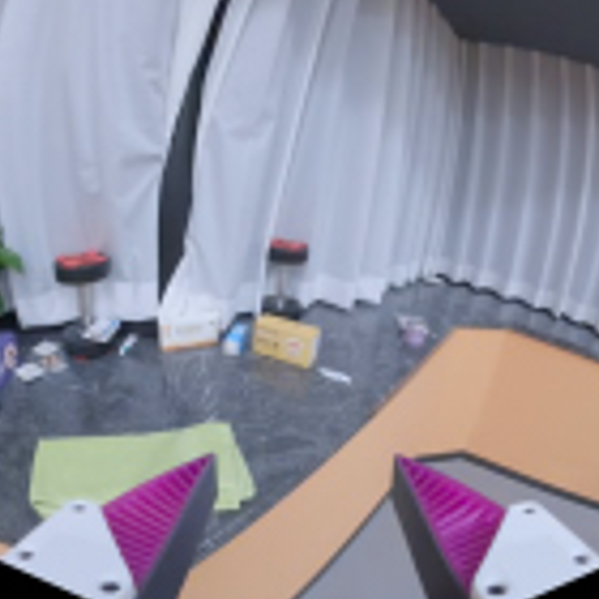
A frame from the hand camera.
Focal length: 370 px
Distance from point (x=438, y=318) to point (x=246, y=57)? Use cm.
Roughly 122.5 centimetres
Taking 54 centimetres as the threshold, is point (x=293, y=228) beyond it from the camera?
Yes
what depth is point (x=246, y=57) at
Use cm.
Roughly 83.4 centimetres
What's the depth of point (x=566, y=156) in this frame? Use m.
Roughly 1.561 metres
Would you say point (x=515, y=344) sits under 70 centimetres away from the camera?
No
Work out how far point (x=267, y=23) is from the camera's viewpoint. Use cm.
Roughly 79.5 centimetres
